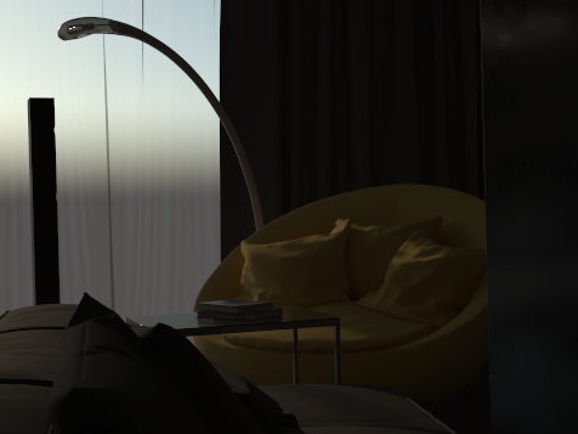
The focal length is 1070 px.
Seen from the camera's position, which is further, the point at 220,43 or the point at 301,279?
the point at 220,43

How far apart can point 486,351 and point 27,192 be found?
121 inches

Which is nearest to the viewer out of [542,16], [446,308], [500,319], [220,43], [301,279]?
[542,16]

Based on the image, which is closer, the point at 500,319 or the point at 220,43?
the point at 500,319

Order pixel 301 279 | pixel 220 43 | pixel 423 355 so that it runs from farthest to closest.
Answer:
pixel 220 43
pixel 301 279
pixel 423 355

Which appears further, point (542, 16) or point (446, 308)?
point (446, 308)

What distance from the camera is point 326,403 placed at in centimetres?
263

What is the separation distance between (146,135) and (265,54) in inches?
34.6

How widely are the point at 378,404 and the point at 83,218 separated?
3.98 metres

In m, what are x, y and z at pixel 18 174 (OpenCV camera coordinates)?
(-1.55, -0.25, 6.27)

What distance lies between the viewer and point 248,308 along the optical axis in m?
3.43

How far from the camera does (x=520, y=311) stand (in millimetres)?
417

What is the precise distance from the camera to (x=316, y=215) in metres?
5.38

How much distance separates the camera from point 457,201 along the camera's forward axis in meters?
5.03

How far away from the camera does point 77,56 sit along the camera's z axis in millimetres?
6378

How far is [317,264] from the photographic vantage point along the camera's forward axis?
191 inches

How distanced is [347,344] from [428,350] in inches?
12.7

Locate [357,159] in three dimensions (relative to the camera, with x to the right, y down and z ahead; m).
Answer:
(0.43, -0.36, 6.68)

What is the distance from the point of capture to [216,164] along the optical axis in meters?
6.65

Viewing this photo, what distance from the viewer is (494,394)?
17.3 inches

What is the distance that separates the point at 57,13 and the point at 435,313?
3166 mm

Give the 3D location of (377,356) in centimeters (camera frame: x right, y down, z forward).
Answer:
(35, 55, 422)

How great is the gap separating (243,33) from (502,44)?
6.09m
